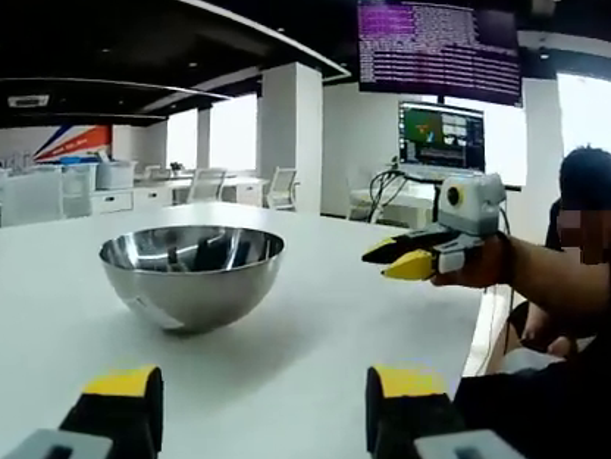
Question: So how far away from us is point (373, 268) in this picture in millimeters?
Answer: around 552 millimetres

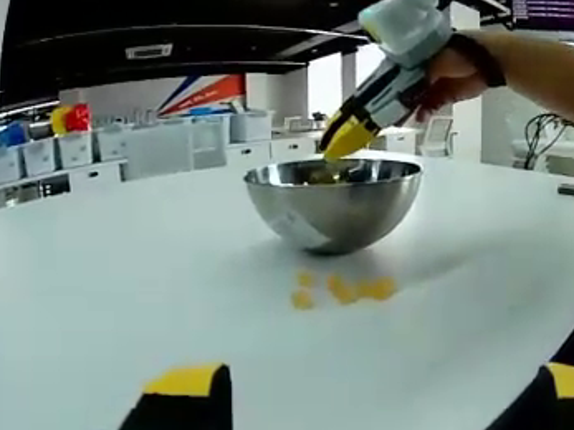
Question: So how far away from us is point (217, 225) in this picture in millimeters?
Answer: around 539 millimetres

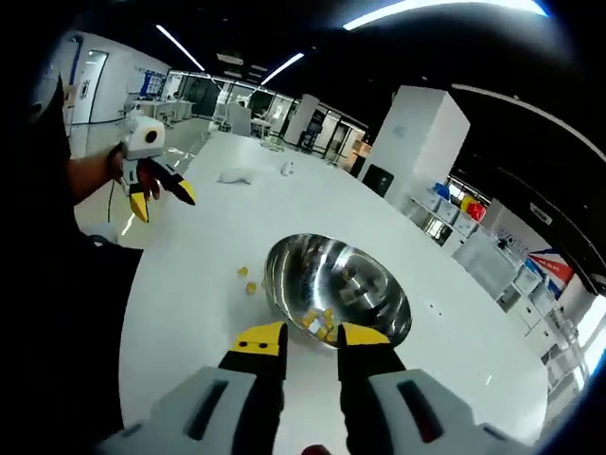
Question: So how far away from us is point (341, 191) in this picture in millimeters?
Answer: around 1023 millimetres

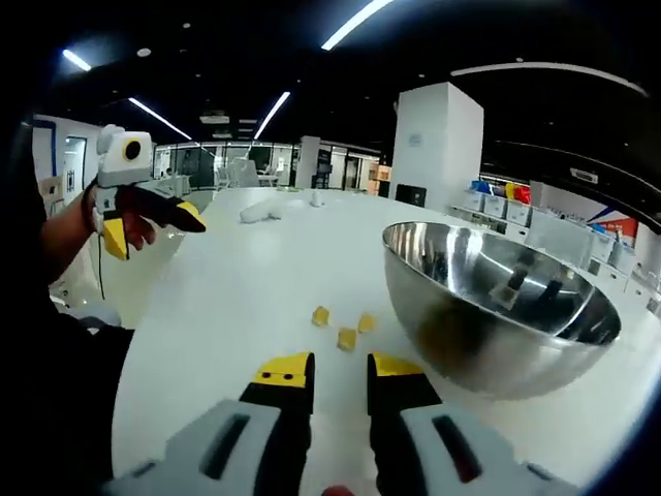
Question: So how far away from us is the shiny round stainless steel bowl at (496, 305) in this picture in millimeters?
Answer: around 152 millimetres

